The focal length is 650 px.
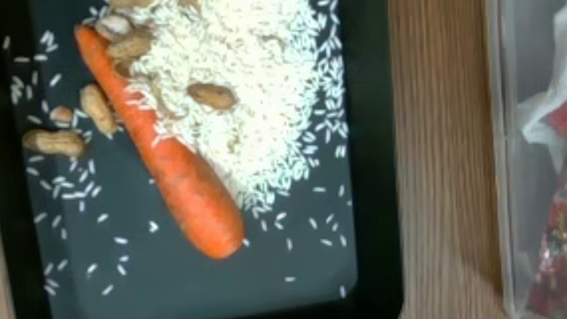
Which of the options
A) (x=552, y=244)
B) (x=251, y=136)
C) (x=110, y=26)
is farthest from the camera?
(x=552, y=244)

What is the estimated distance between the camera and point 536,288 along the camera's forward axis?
1.196 ft

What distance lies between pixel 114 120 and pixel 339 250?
139 millimetres

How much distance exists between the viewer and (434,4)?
0.349 metres

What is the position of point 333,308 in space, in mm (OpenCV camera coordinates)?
(27, 83, 360)

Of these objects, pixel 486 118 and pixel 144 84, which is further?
pixel 486 118

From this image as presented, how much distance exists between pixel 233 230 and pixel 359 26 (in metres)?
0.122

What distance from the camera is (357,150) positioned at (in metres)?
0.348

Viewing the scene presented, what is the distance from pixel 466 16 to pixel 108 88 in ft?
0.629

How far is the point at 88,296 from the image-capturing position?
0.324 m

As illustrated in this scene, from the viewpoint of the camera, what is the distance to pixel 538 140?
0.346 metres

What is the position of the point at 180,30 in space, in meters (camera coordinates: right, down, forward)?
(-0.049, -0.059, 0.300)

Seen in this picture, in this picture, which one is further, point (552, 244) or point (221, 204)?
point (552, 244)

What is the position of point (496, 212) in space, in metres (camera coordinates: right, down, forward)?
(0.120, 0.030, 0.376)

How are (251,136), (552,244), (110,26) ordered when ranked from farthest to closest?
(552,244) > (251,136) > (110,26)

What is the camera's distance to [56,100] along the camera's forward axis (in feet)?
0.998

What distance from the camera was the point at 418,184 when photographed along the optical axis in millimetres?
361

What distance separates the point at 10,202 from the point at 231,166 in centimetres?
10.9

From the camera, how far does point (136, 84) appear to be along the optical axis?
29.4 centimetres

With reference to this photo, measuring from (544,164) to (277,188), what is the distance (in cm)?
14.1

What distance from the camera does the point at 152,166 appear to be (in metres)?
0.304

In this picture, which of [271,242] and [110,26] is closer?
[110,26]

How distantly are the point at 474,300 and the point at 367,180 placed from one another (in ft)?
0.332
